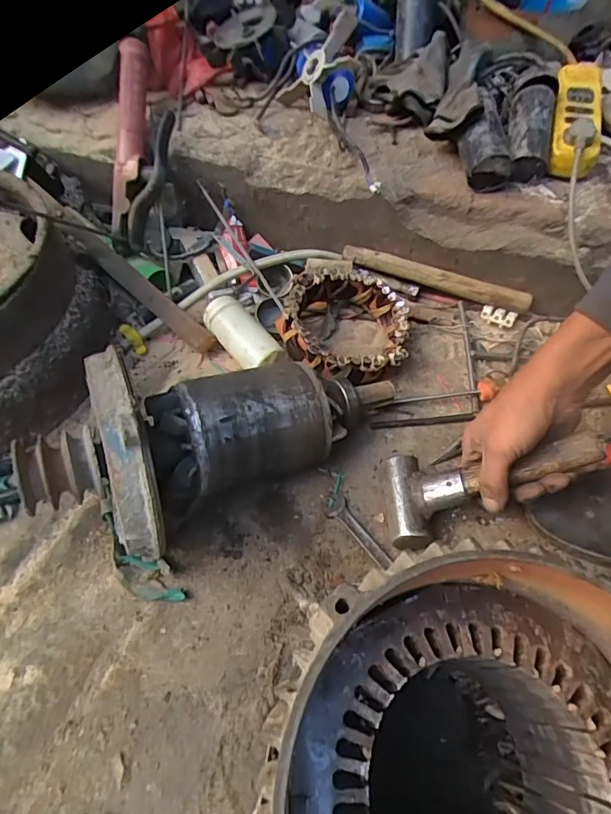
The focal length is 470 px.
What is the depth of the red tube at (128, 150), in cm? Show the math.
Opposite edges: (133, 34), (124, 241)
True size ≈ 28.9 cm
Size in the image = √((133 - 124)² + (241 - 34)²) = 207 px
Depth = focal length × true size / size in the image = 470 × 28.9 / 207 = 65.6 cm
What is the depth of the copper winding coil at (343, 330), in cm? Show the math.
Opposite edges: (276, 322), (410, 322)
True size ≈ 17.1 cm
Size in the image = 410 - 276 = 134 px
Depth = focal length × true size / size in the image = 470 × 17.1 / 134 = 60.0 cm
